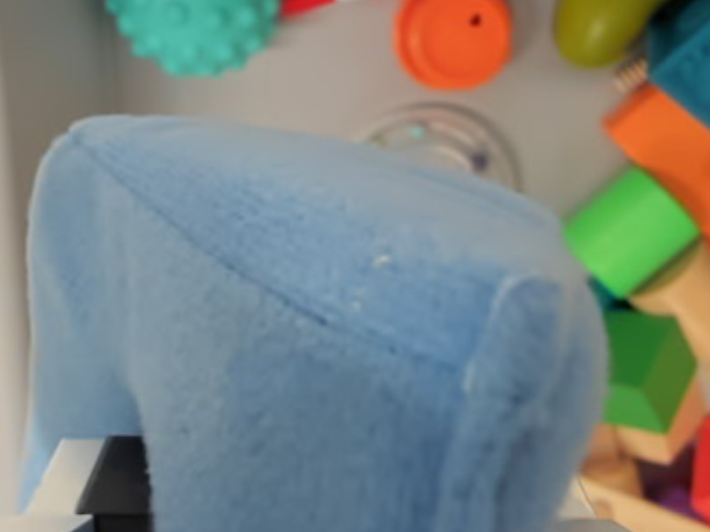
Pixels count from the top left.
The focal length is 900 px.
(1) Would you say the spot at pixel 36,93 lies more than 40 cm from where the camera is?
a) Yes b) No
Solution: b
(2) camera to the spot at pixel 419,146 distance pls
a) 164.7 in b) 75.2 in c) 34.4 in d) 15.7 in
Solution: d
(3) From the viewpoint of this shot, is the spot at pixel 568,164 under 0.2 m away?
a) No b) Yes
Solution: a
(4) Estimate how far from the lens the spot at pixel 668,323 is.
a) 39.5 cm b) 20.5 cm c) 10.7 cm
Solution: a
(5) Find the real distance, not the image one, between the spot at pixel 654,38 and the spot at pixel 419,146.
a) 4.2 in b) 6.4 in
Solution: a
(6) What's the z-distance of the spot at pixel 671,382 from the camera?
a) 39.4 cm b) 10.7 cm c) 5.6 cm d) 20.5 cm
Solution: a
